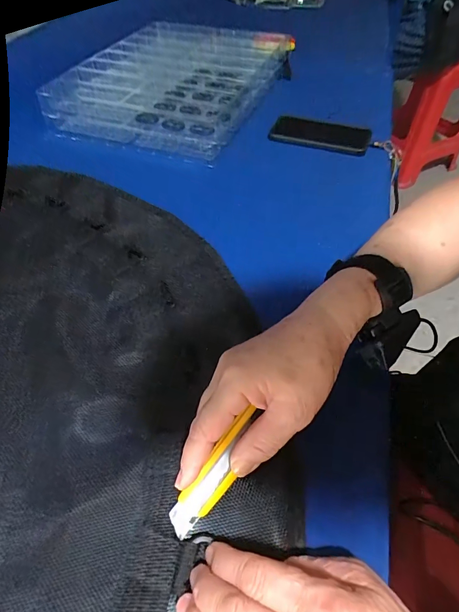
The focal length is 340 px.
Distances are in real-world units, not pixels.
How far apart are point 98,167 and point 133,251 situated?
32.5cm

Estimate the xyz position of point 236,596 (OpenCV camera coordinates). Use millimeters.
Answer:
(4, 165, 196)

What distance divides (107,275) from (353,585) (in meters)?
0.364

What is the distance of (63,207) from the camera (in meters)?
0.481

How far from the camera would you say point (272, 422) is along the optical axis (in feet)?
0.791

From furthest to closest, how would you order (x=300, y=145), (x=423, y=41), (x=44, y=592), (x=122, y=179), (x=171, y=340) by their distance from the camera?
(x=423, y=41)
(x=122, y=179)
(x=300, y=145)
(x=171, y=340)
(x=44, y=592)

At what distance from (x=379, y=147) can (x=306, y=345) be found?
48.4 cm

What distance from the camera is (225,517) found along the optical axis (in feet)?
0.869

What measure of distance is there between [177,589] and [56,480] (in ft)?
0.434

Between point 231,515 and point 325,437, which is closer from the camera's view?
point 231,515

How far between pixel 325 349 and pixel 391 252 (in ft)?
0.373

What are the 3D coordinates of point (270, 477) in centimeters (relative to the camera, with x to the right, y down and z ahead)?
(3.4, 14.3, 28.8)

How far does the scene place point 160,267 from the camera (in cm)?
40.8

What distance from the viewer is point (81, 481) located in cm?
28.5

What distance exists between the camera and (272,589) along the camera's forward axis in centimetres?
19.7

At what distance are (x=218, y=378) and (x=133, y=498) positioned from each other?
0.120 metres

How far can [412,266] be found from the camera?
0.953ft

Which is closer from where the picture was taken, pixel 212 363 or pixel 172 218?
pixel 212 363

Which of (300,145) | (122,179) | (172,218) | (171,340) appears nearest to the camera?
(171,340)

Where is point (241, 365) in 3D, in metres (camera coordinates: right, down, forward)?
(0.008, 0.042, 0.240)

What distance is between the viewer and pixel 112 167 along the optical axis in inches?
25.31

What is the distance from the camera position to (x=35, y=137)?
64.4cm
